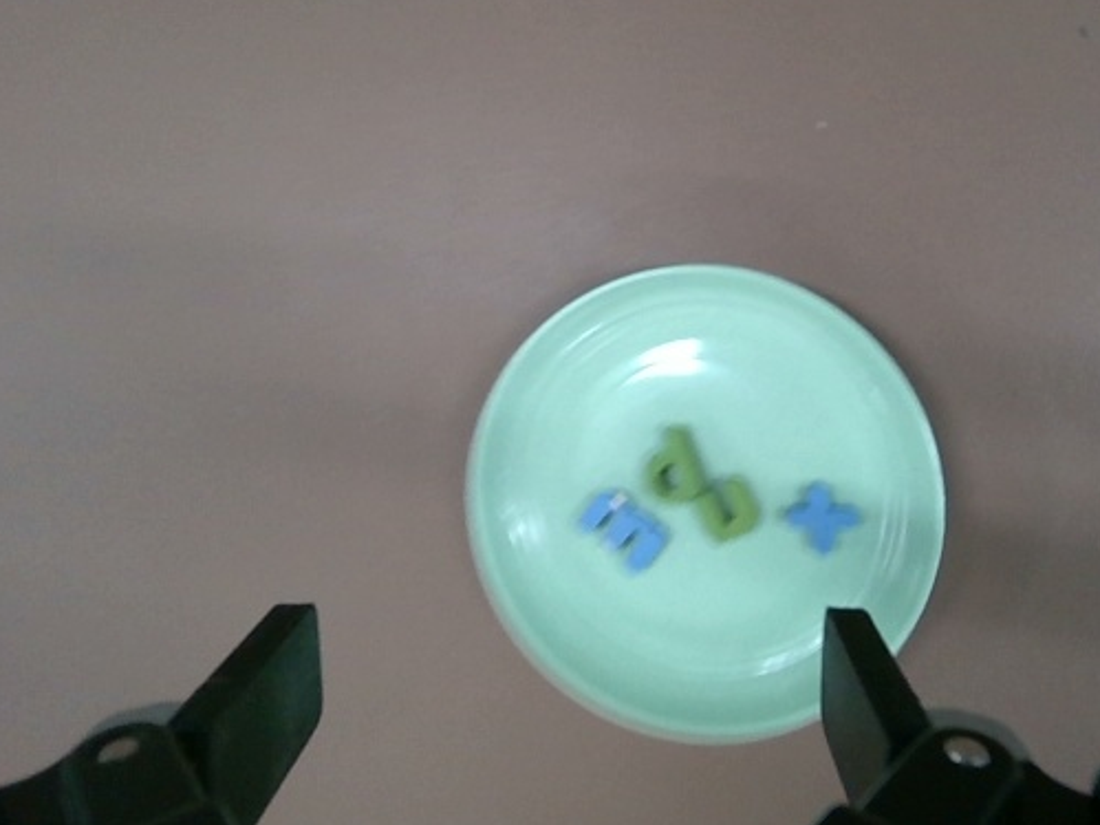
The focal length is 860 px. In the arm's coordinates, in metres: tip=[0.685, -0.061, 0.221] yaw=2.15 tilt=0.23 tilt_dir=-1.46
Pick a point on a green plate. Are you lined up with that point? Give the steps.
Green plate: at (693, 647)
Where the gripper would land: (699, 481)
Gap right in the picture ≈ -0.005 m
Gap up in the picture ≈ -0.075 m
Picture right, in the arm's axes = (cos(yaw), sin(yaw)) = (cos(2.15), sin(2.15)) = (-0.547, 0.837)
Picture up, in the arm's axes = (-sin(yaw), cos(yaw)) = (-0.837, -0.547)
Move = gap right × picture right + gap up × picture up = -0.005 × (-0.547, 0.837) + (-0.075) × (-0.837, -0.547) = (0.066, 0.037) m
Target = tip + move = (0.685, -0.061) + (0.066, 0.037) = (0.751, -0.024) m
Length of the move = √(0.066² + 0.037²) = 0.076 m
Lined up (within 0.02 m)? 0.076 ≥ 0.02, so no
